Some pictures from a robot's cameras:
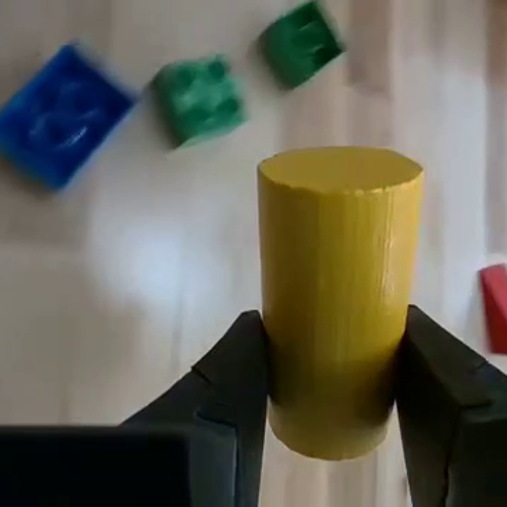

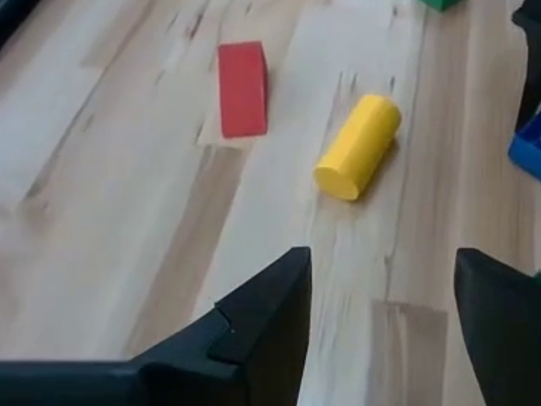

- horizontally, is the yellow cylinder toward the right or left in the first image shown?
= right
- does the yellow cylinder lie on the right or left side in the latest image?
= right
